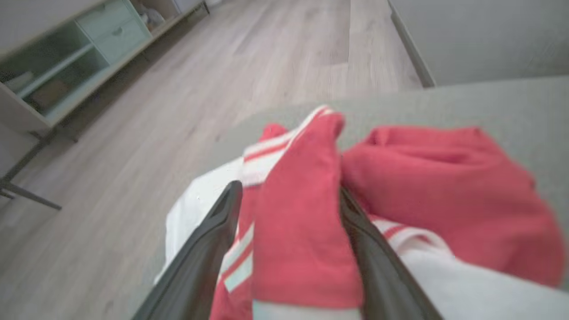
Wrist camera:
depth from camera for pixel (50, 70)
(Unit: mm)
1120 millimeters
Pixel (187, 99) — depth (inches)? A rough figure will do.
45 inches
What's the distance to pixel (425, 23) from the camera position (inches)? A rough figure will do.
23 inches
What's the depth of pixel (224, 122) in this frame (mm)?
920 millimeters
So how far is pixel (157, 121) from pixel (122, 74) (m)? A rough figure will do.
1.10 meters
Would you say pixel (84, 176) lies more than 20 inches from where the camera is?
yes
